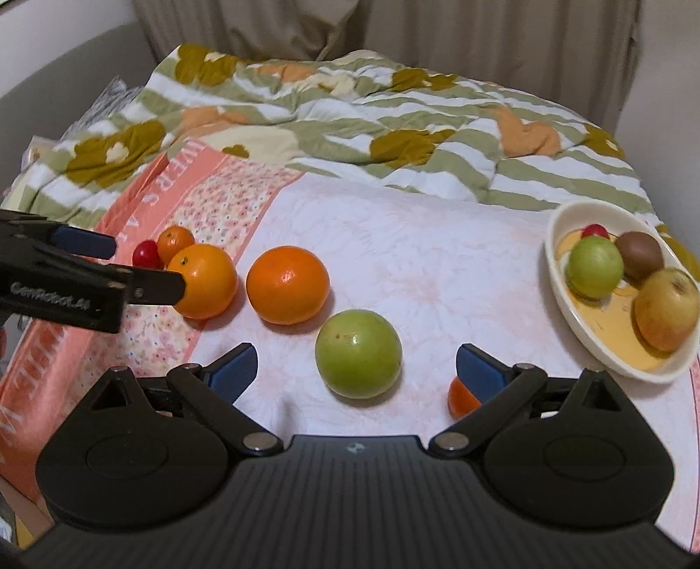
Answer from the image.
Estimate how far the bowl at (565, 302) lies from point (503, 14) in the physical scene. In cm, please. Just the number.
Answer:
124.0
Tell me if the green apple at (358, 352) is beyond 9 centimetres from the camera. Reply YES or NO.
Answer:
YES
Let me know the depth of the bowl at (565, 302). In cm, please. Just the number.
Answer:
19.9
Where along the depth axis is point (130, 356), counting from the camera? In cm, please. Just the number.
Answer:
21.4
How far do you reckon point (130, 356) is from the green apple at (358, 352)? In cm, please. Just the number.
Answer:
19.1
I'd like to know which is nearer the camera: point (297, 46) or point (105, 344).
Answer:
point (105, 344)
